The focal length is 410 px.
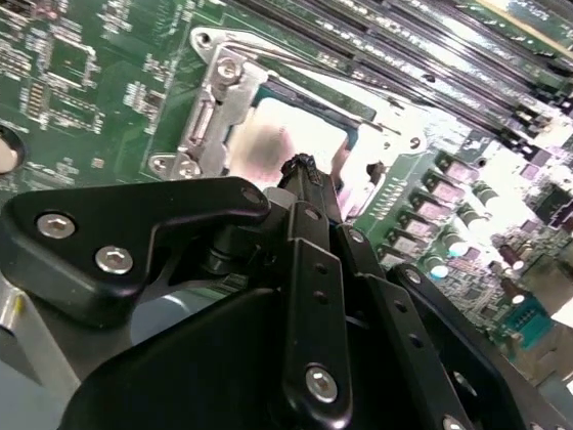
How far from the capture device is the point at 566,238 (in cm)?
19.7

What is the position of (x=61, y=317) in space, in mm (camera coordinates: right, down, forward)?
(-40, 18, 70)

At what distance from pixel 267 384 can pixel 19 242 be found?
0.158 ft

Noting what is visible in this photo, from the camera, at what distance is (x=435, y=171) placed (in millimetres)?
179

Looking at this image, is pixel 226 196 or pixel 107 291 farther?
pixel 226 196

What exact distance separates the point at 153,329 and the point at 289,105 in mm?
123

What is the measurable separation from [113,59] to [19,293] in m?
0.114

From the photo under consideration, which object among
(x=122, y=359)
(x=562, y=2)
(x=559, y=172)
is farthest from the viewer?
(x=559, y=172)

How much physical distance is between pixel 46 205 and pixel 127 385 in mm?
39

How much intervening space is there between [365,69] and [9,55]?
139mm

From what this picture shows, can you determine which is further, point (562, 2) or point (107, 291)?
point (562, 2)

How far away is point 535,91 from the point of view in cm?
15.8

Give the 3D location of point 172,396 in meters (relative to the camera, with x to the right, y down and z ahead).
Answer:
(-0.017, 0.027, 0.060)

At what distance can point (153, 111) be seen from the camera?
6.52 inches

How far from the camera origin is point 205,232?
0.108m

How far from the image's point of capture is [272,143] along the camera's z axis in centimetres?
16.5

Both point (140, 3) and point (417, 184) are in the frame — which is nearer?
point (140, 3)

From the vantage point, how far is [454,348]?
107 millimetres

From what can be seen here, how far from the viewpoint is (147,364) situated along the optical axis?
0.062 metres

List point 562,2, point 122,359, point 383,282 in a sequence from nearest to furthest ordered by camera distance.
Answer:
point 122,359 < point 383,282 < point 562,2

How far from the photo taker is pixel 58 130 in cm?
17.0

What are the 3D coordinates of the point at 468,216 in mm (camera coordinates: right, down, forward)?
(83, 1, 187)
